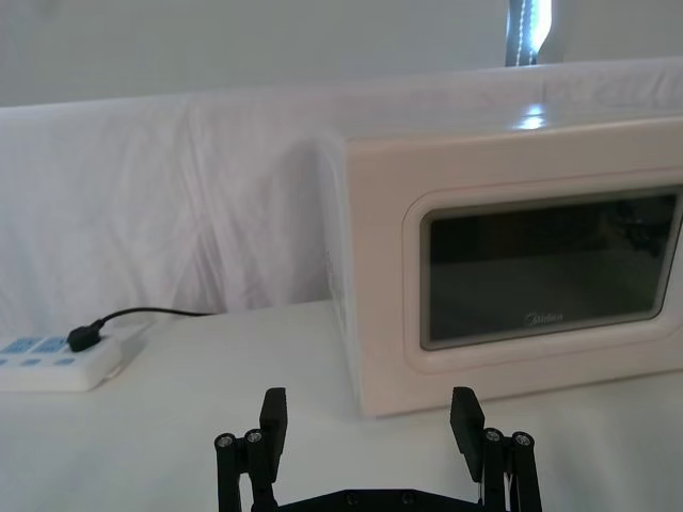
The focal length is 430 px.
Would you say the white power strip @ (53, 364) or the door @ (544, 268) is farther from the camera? white power strip
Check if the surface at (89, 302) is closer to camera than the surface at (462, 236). nope
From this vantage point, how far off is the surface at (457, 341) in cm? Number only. 36.2
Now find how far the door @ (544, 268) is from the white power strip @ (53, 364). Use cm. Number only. 51.1
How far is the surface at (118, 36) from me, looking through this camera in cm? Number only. 71.0
